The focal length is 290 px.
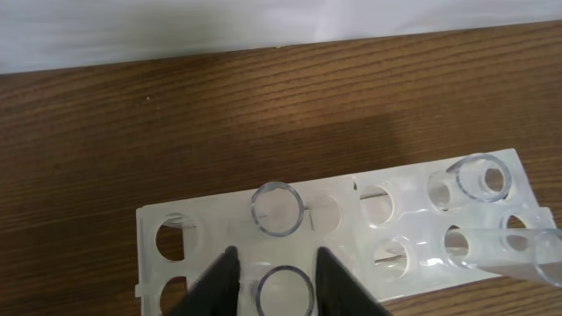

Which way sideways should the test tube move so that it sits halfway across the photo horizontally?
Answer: Left.
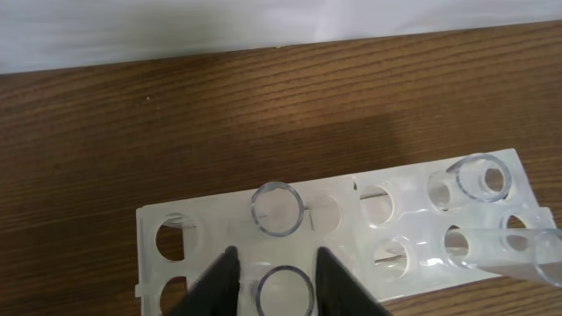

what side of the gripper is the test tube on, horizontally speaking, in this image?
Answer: Right.
